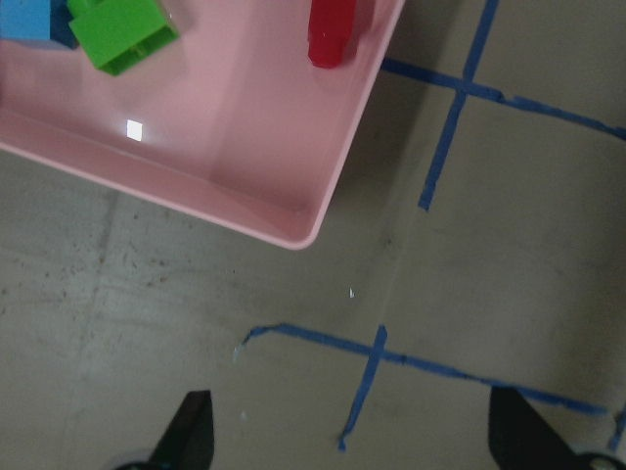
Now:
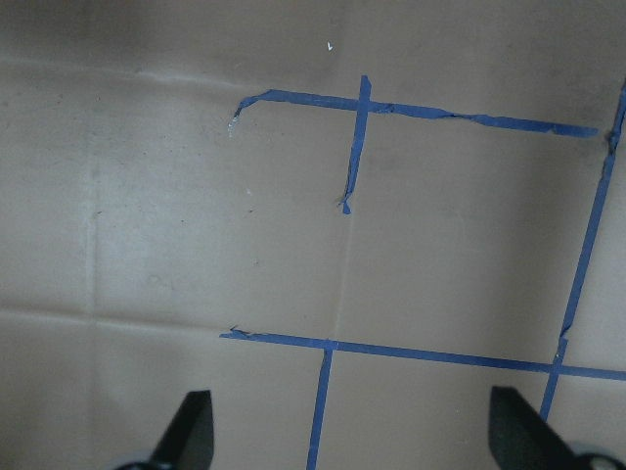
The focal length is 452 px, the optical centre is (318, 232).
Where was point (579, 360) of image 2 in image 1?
out of view
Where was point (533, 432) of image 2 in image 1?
on the gripper
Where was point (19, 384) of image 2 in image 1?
out of view
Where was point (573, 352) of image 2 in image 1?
out of view
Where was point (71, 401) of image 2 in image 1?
out of view
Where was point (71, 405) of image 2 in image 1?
out of view
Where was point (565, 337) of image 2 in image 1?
out of view
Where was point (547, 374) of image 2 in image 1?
out of view
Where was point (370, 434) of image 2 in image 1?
out of view
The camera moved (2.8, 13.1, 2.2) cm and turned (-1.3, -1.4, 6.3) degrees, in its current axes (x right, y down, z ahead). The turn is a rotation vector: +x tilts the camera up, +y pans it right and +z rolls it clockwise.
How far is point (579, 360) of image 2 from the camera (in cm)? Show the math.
Same point in image 1: out of view, so can't triangulate
Estimated depth ≈ 47.8 cm
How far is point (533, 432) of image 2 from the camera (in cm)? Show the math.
Same point in image 1: it moves with the camera, so can't triangulate
Estimated depth ≈ 11.7 cm
